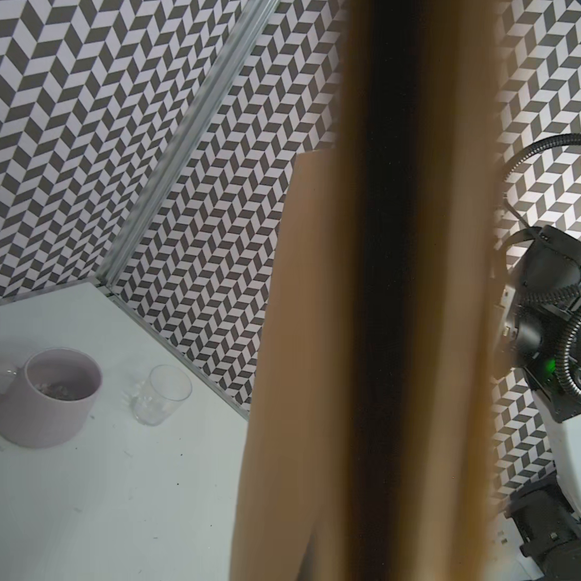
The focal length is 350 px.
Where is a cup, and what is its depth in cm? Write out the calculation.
Location: (42, 410)
Edge pixels: (29, 359), (47, 446)
Apparent size = sqrt((47 - 29)^2 + (446 - 359)^2) = 89 px
Physical size: about 11.2 cm
Depth = focal length * physical size / apparent size = 350 * 11.2 / 89 = 44.0 cm
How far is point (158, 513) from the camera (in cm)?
51.7
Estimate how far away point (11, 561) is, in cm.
38.7
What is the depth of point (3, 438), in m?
0.460
